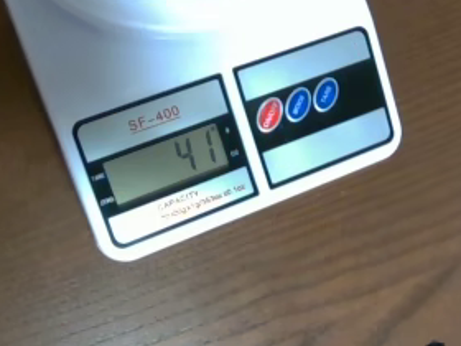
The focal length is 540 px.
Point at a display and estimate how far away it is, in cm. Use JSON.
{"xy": [183, 157], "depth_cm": 22.6}
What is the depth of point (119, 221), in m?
0.22
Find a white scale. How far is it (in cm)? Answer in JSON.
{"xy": [219, 112], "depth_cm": 22.9}
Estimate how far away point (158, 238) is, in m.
0.23
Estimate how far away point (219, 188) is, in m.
0.23
